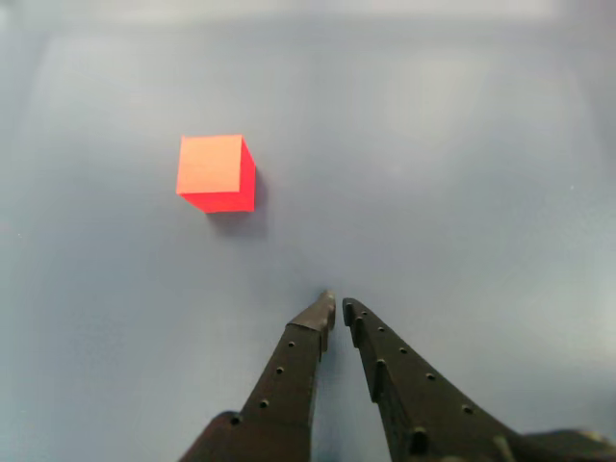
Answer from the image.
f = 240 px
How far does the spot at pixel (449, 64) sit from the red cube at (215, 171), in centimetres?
18.3 cm

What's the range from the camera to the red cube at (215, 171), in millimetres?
133 mm

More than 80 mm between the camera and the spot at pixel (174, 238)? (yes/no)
yes

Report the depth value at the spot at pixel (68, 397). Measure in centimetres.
14.1 cm

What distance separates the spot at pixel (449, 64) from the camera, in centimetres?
17.1 cm

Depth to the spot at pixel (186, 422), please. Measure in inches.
5.3 in

